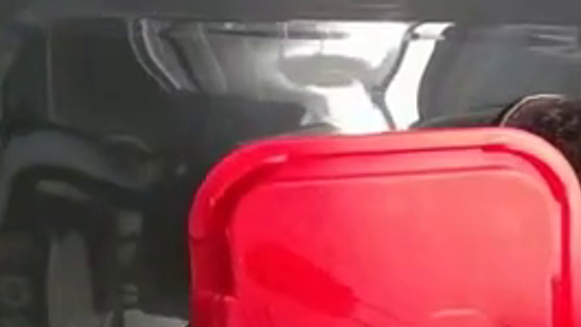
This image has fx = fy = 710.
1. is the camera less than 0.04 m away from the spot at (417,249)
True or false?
False.
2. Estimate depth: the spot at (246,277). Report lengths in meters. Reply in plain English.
In this image, the depth of the spot at (246,277) is roughly 0.084 m.
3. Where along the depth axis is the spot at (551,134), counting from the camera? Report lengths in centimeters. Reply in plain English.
The spot at (551,134) appears at a camera distance of 14.8 cm.
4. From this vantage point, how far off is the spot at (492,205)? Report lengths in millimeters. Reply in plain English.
The distance from the camera to the spot at (492,205) is 85 mm.
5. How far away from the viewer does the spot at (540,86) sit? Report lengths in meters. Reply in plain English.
The depth of the spot at (540,86) is 0.186 m.
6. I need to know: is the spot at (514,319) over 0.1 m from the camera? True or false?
False.
